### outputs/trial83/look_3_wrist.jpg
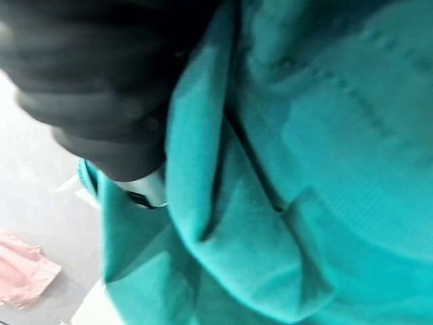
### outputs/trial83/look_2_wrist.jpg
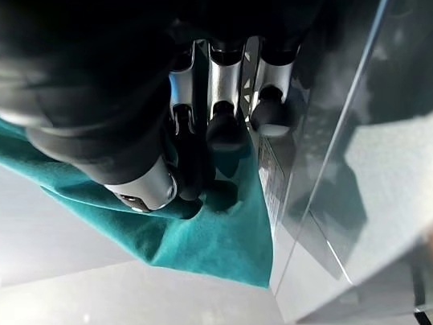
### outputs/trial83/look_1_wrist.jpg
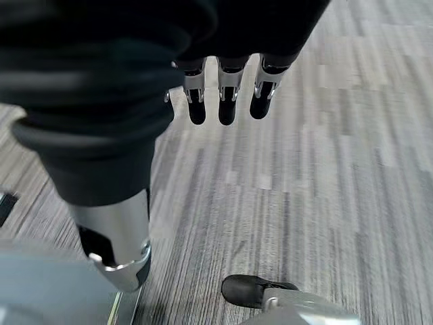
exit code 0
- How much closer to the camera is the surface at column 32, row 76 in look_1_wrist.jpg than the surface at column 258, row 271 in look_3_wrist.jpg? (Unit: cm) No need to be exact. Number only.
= 4
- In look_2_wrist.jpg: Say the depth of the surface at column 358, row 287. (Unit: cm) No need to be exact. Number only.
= 20
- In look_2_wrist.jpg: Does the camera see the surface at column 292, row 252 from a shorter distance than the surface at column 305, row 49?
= no
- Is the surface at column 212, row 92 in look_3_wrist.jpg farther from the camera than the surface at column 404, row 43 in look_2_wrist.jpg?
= no
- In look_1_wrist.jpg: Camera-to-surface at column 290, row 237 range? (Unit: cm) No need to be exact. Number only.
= 58
